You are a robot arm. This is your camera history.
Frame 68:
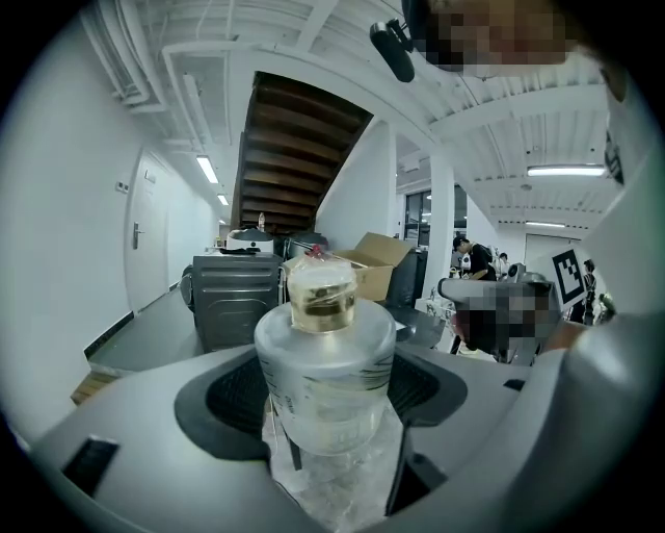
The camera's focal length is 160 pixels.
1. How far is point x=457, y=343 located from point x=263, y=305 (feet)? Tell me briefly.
Straight-line distance, point x=457, y=343 to point x=263, y=305: 6.0 feet.
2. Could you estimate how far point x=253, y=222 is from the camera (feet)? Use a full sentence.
The range from the camera to point x=253, y=222 is 8.3 feet.
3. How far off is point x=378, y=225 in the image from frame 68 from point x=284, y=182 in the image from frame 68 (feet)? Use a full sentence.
The straight-line distance between point x=284, y=182 in the image from frame 68 and point x=378, y=225 in the image from frame 68 is 4.7 feet.
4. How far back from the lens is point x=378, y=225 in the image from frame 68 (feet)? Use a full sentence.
Point x=378, y=225 in the image from frame 68 appears at a camera distance of 5.1 feet.
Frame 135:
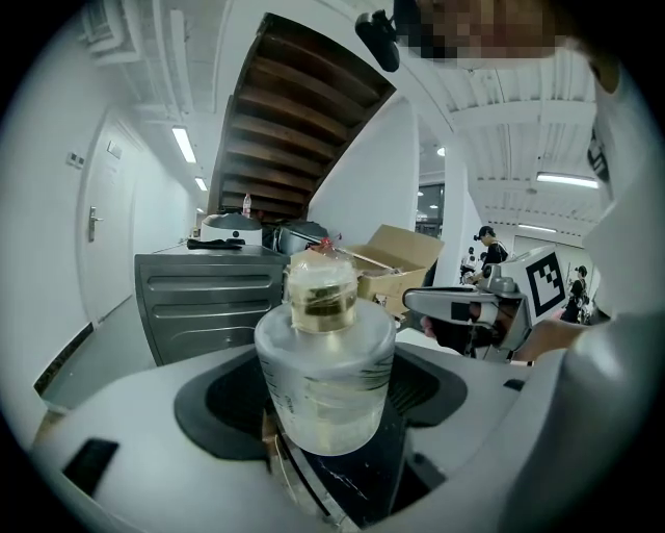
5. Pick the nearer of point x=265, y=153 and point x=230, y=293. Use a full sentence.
Between point x=265, y=153 and point x=230, y=293, the one closer to the camera is point x=230, y=293.
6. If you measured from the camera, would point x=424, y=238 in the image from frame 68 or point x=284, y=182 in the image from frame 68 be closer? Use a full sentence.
Weighing point x=424, y=238 in the image from frame 68 against point x=284, y=182 in the image from frame 68 for camera distance, the nearer is point x=284, y=182 in the image from frame 68.
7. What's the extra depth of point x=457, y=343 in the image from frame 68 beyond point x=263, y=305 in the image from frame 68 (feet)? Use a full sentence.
From the viewpoint, point x=457, y=343 in the image from frame 68 is farther than point x=263, y=305 in the image from frame 68 by approximately 1.0 feet.
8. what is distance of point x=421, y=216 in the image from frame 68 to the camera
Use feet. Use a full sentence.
In camera coordinates, point x=421, y=216 in the image from frame 68 has a depth of 21.9 feet.
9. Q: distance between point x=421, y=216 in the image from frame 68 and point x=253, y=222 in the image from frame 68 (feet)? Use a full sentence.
From point x=421, y=216 in the image from frame 68 to point x=253, y=222 in the image from frame 68 it is 23.7 feet.
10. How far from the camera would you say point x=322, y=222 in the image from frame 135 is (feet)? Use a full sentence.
The depth of point x=322, y=222 in the image from frame 135 is 7.2 feet.
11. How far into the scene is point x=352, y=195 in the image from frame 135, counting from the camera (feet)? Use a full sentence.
Point x=352, y=195 in the image from frame 135 sits 5.5 feet from the camera.
